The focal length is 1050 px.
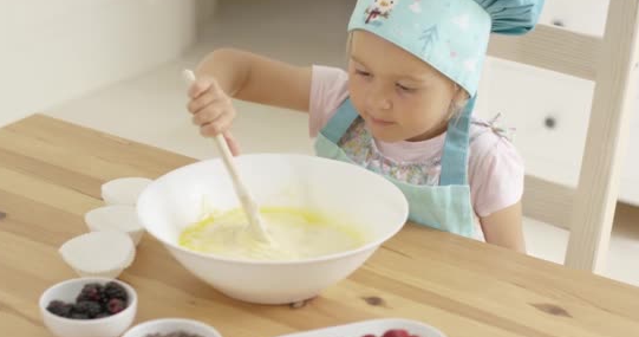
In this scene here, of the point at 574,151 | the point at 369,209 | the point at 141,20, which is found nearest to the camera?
the point at 369,209

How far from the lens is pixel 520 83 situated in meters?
2.93

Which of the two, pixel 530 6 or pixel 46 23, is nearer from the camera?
pixel 530 6

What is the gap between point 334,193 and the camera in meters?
1.32

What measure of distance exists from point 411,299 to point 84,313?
358 mm

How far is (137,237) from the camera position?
125 cm

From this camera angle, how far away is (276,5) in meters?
4.53

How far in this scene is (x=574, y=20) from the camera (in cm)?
281

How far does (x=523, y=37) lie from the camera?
1.53 meters

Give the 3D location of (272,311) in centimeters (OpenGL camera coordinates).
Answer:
(-5, -15, -114)

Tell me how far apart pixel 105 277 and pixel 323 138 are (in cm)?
51

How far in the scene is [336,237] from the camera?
1270 millimetres

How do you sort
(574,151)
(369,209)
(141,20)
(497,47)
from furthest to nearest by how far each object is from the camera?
(141,20) → (574,151) → (497,47) → (369,209)

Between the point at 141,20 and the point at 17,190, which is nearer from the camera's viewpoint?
the point at 17,190

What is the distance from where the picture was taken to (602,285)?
123 cm

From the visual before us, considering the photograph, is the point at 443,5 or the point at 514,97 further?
the point at 514,97

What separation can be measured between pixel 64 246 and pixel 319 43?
294 centimetres

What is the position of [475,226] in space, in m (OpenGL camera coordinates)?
(0.22, -0.08, -1.50)

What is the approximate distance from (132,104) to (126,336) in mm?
2522

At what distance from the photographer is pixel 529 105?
294cm

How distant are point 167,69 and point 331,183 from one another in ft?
8.38

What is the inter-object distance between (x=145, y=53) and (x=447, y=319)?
2776 mm

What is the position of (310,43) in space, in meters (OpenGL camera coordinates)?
(-0.04, 0.48, -4.06)
